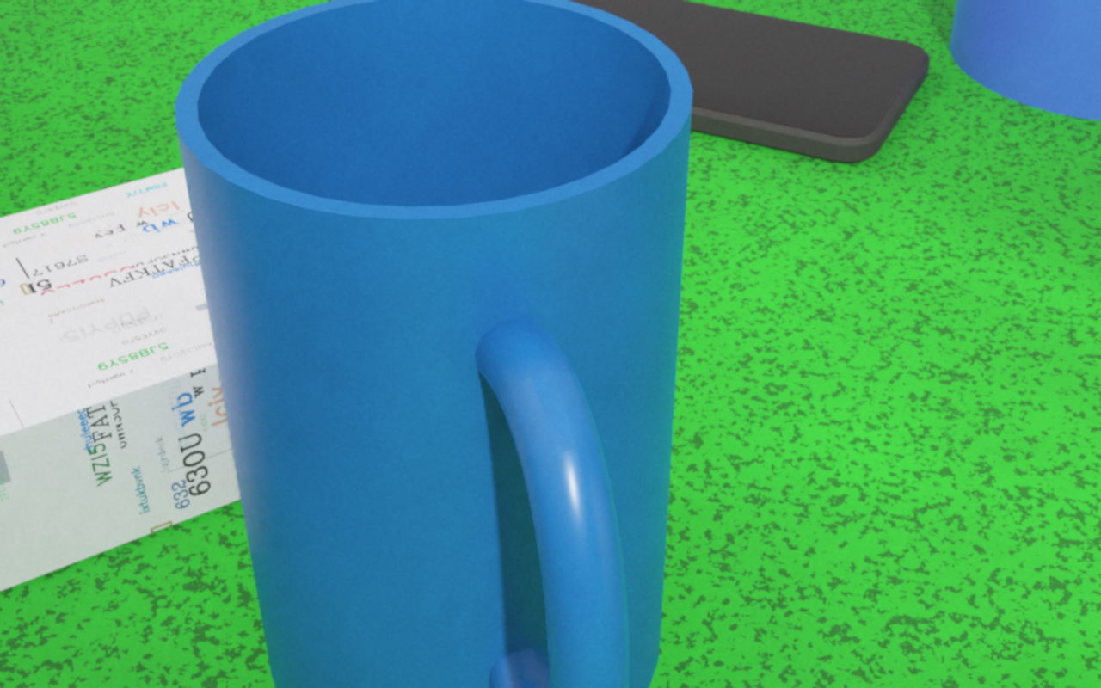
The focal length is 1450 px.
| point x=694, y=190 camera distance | 40.0 cm. |
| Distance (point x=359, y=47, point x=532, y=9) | 2.9 cm. |
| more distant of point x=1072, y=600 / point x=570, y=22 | Point x=1072, y=600. |
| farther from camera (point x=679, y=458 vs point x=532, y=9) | Point x=679, y=458. |
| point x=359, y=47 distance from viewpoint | 23.2 cm. |
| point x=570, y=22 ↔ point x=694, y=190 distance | 17.7 cm. |
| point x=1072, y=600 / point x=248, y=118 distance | 17.5 cm. |
